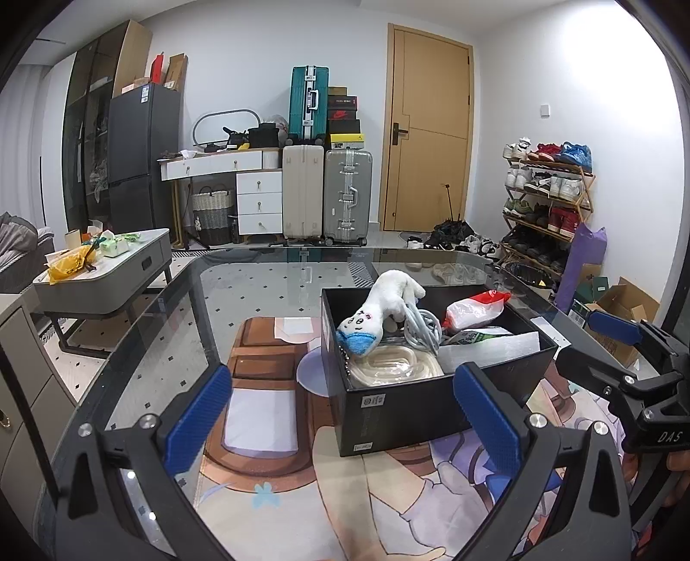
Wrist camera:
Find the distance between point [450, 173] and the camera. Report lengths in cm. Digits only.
234.0
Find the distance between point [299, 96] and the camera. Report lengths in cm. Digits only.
151.9
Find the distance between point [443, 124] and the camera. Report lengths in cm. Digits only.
210.2
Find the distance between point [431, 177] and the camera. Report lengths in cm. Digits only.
234.2
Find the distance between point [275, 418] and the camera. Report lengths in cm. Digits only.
18.6
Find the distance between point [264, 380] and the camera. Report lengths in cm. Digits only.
22.2
